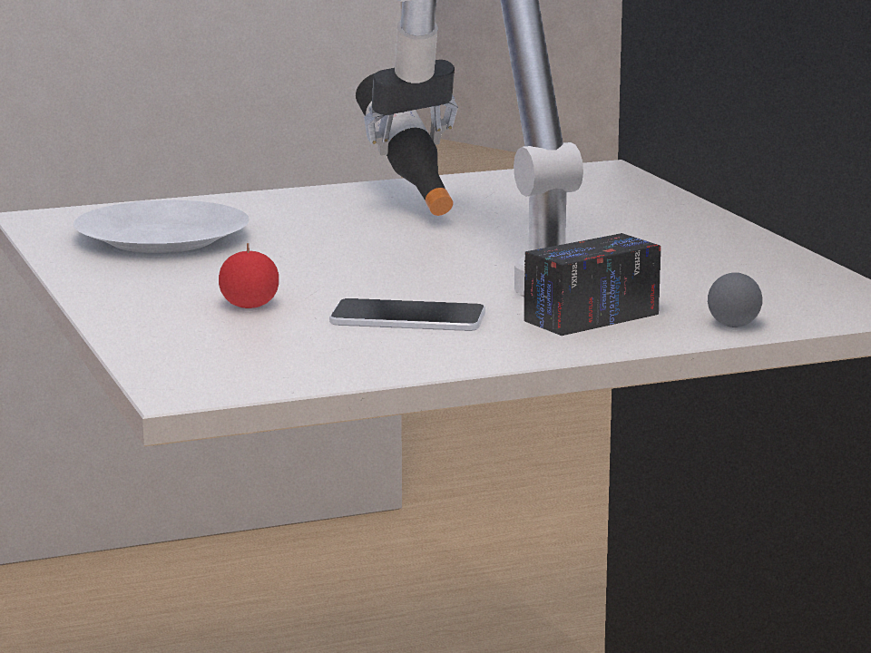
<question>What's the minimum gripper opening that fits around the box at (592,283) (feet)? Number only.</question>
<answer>0.3</answer>
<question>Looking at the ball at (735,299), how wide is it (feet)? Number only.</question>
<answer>0.2</answer>
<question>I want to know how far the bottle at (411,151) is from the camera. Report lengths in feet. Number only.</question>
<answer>8.8</answer>
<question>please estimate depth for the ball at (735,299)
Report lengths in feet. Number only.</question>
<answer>7.3</answer>
